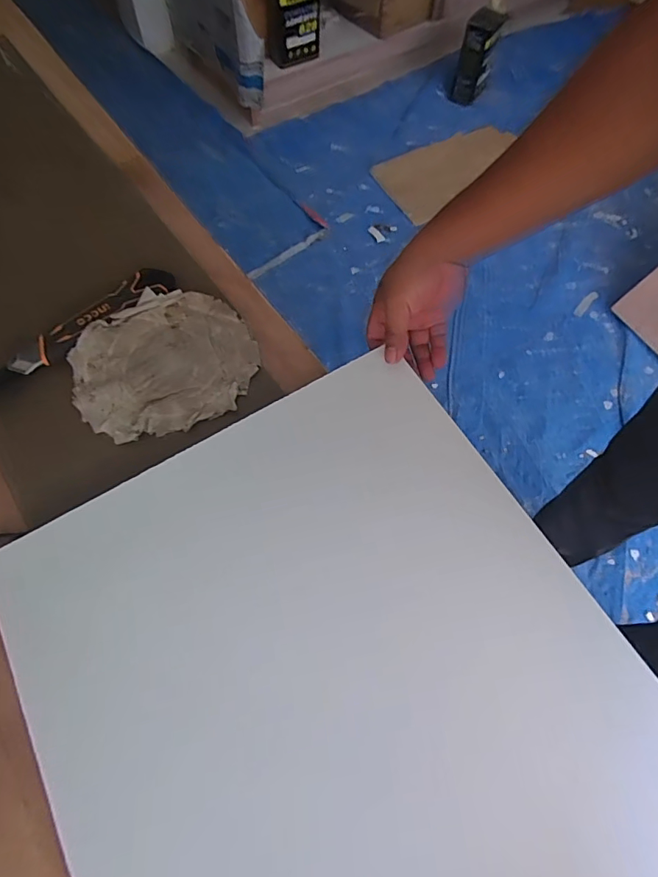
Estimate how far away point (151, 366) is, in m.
0.498
